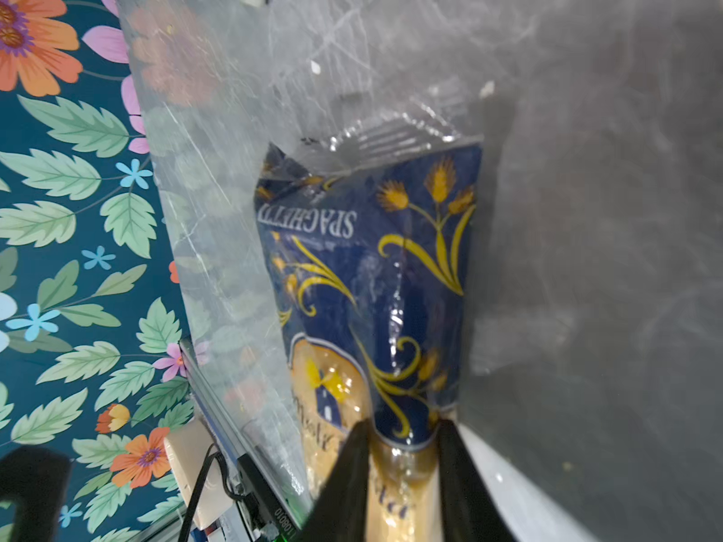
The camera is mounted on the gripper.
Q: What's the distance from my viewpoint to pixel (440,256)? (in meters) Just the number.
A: 0.066
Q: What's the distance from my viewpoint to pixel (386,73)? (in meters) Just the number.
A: 0.088
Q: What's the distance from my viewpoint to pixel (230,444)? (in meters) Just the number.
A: 0.387
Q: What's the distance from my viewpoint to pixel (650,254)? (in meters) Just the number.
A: 0.051
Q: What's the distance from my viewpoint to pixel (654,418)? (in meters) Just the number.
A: 0.057
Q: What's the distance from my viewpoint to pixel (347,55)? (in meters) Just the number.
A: 0.098
